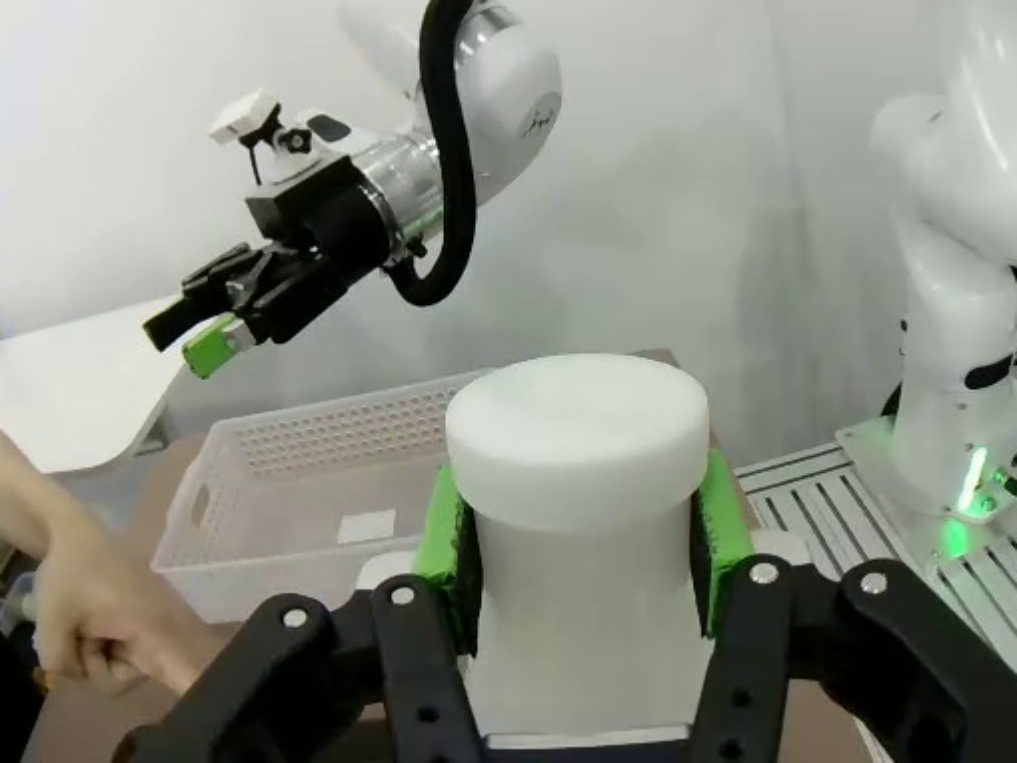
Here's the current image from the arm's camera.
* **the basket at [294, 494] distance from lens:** 64.0cm
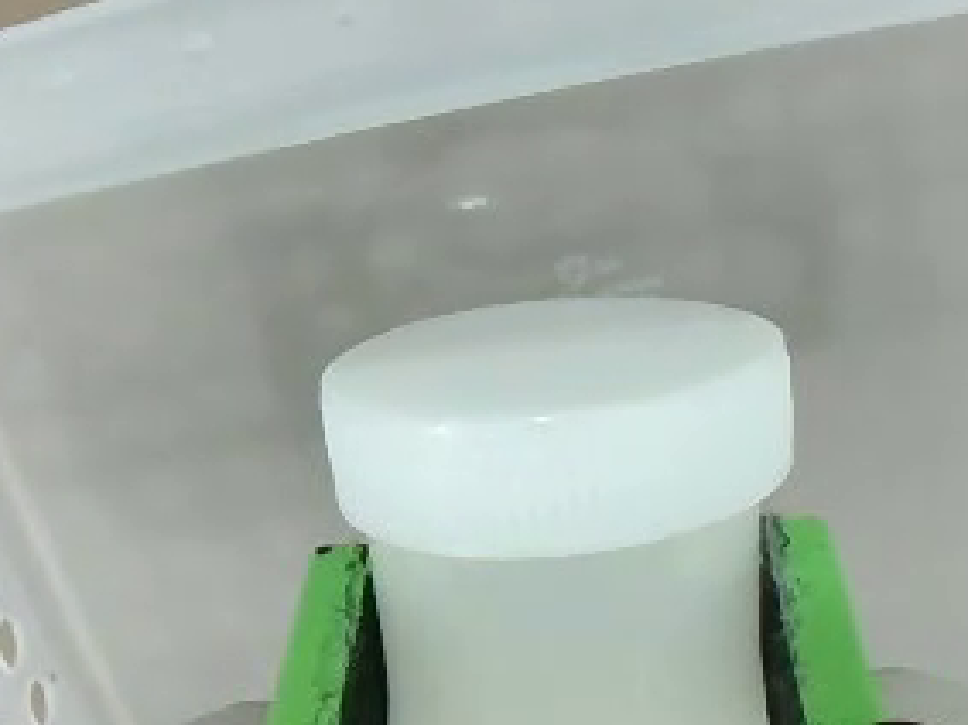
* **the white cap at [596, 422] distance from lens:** 12.0cm
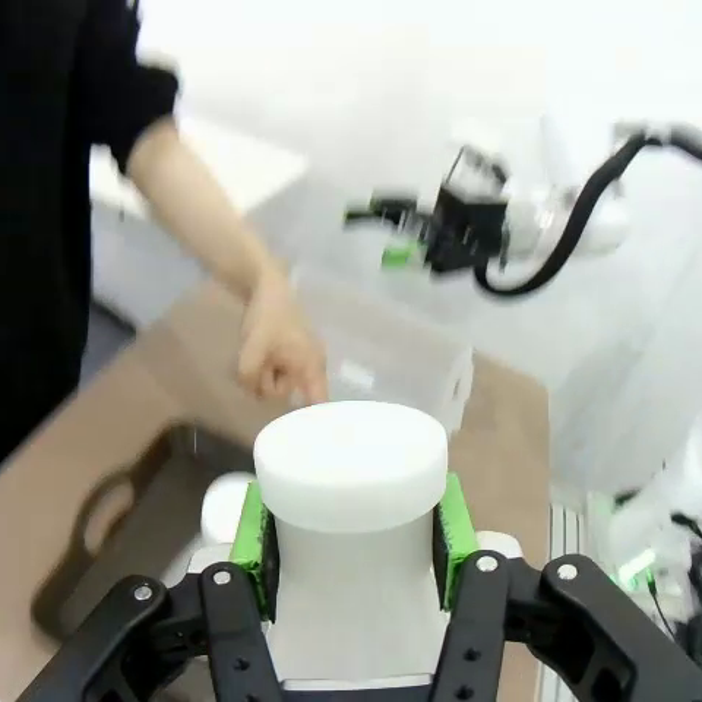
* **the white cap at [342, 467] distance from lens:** 11.9cm
